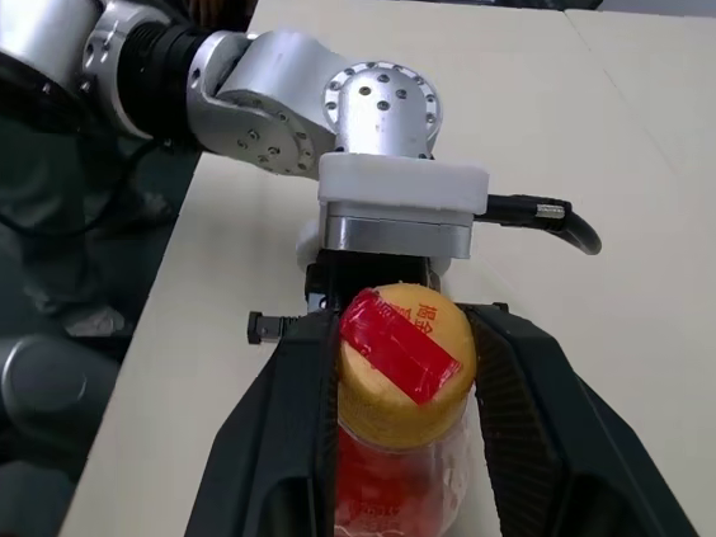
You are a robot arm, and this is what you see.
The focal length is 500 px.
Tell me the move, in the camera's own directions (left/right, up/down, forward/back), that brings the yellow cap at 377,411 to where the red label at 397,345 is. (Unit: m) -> Right: 0.004 m, then up: 0.011 m, then forward: 0.001 m.
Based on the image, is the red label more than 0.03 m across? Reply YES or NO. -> NO.
